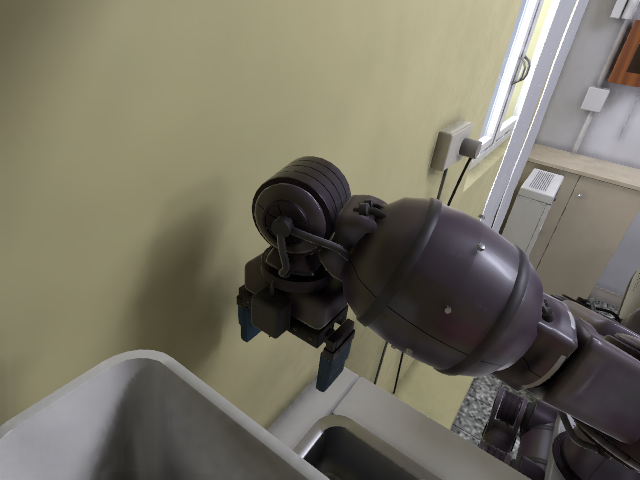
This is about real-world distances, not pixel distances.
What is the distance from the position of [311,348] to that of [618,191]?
2103 mm

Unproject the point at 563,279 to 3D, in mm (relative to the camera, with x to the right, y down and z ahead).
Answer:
(1467, 238, 2405)

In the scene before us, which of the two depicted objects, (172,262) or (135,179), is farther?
(172,262)

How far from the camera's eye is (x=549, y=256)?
7.878 ft

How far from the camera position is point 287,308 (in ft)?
1.177

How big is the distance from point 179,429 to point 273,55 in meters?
0.331

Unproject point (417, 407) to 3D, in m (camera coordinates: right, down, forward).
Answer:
(0.411, 0.706, 1.684)

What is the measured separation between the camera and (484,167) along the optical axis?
1632mm

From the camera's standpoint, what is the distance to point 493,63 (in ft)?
3.526

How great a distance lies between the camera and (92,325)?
332mm

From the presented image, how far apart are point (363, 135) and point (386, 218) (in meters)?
0.334

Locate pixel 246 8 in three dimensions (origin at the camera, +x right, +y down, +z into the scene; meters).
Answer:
(-0.063, -0.197, 0.340)

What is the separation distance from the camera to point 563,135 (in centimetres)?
240.8

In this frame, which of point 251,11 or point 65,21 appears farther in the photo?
point 251,11

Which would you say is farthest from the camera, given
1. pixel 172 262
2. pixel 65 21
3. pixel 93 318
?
pixel 172 262

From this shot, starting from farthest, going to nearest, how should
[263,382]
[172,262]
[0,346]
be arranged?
[263,382] > [172,262] > [0,346]

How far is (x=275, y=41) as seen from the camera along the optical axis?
383 mm

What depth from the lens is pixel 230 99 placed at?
363 mm

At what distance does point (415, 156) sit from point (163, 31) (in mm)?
633

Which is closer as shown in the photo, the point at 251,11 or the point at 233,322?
the point at 251,11

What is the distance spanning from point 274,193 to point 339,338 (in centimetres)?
15.2

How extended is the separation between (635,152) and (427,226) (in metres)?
2.632

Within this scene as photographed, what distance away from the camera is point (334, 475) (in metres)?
0.812
